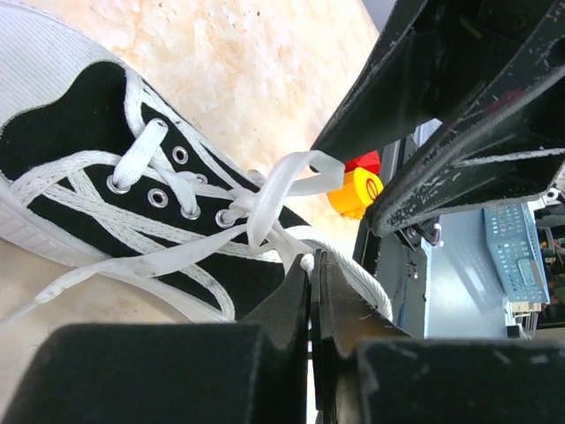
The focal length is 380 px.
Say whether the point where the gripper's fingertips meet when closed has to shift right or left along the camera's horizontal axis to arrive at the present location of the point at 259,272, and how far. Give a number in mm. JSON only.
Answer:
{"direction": "left", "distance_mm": 24}

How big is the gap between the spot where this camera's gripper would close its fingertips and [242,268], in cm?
3.8

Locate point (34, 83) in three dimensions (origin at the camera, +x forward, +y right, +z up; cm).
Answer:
(14.9, -9.2, 4.8)

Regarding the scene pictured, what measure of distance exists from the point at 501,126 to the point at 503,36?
4.1 centimetres

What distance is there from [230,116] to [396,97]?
157mm

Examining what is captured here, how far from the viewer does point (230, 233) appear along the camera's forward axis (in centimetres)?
16.3

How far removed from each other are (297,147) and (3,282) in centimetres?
24.3

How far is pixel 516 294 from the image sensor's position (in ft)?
2.66

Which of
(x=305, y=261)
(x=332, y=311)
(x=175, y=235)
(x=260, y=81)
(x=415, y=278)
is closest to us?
(x=332, y=311)

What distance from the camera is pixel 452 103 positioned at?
0.596 ft

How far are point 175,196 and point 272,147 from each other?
0.16 meters

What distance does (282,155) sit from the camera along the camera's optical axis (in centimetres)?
32.8

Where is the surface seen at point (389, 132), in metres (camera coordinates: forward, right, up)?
(0.174, 0.050, 0.037)

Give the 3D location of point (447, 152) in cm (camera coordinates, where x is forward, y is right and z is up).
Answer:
(12.5, 5.6, 2.0)

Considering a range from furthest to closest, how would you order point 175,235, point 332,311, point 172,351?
point 175,235 > point 332,311 > point 172,351

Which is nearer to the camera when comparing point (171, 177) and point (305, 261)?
point (305, 261)

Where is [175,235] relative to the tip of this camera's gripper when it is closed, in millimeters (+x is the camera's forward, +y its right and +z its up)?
(10, -57, 10)

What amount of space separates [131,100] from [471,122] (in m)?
0.14

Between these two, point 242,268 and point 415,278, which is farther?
point 415,278

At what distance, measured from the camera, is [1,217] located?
145mm

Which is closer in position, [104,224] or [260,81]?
[104,224]

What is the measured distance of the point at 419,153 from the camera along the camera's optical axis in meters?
0.13

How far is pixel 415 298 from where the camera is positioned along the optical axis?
17.61 inches

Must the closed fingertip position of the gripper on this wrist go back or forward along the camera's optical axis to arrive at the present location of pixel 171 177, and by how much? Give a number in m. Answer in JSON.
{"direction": "forward", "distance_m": 0.021}

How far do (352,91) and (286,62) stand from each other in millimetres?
241

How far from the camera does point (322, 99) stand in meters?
0.41

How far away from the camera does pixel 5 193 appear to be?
0.14 meters
